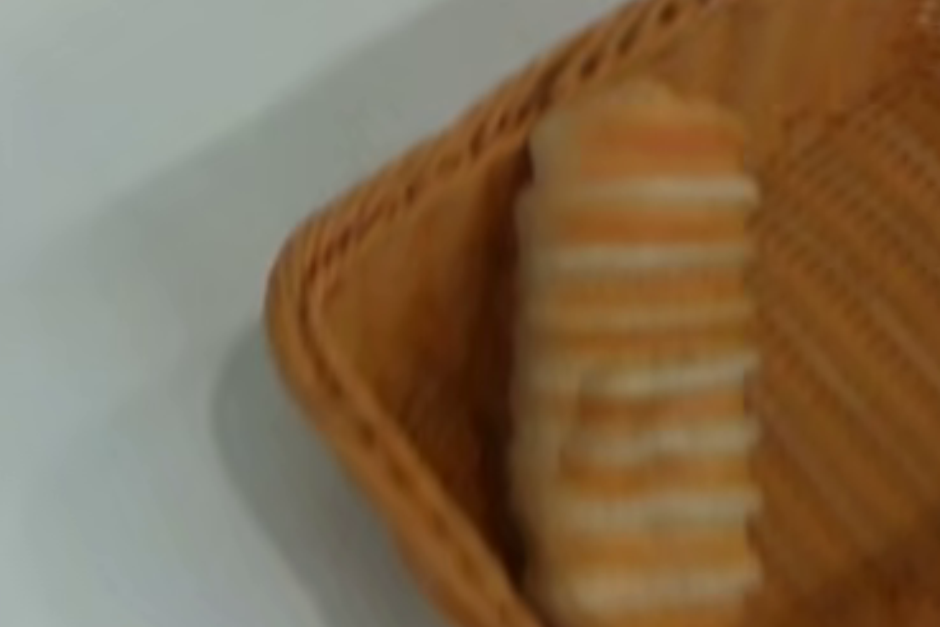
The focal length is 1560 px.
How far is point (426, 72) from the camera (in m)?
0.49
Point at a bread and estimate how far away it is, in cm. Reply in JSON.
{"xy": [638, 378], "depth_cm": 38.6}
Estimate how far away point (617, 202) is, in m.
0.38
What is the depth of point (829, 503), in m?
0.45
